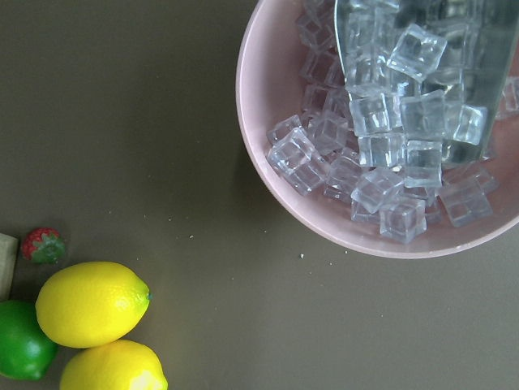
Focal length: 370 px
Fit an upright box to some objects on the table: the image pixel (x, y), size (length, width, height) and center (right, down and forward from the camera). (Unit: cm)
yellow lemon: [88, 304], [7.8, 6.1, 6.3], [-13.0, 8.5, 31.1] cm
red strawberry: [42, 244], [2.9, 2.8, 3.0], [-18.5, 4.3, 33.1] cm

